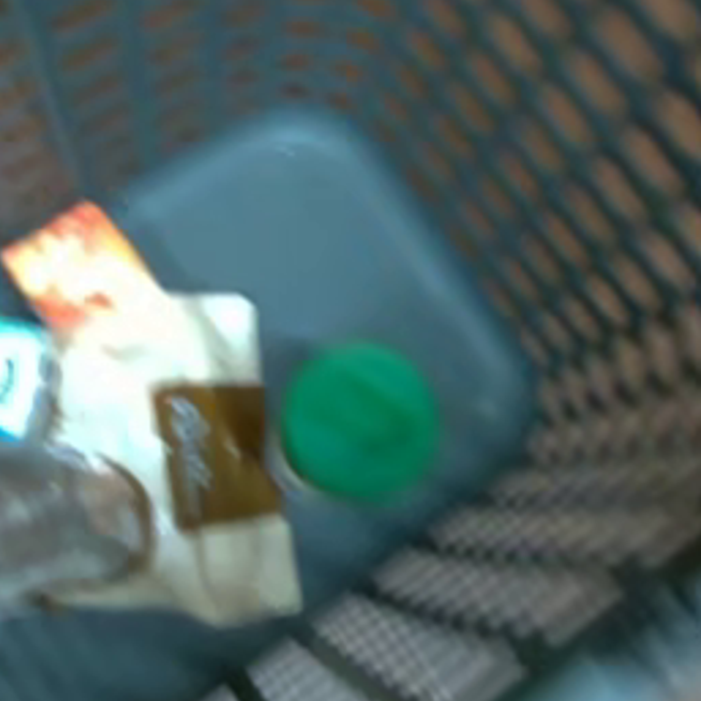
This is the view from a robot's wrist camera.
With the camera turned upside down around its lens axis, which side of the green cap @ (361, 421) would the orange packet @ (77, 268) be on, left or right?
Right.
If this photo were flipped left-to-right, would the green cap @ (361, 421) be to the left or right of the orange packet @ (77, 268)?
Left.
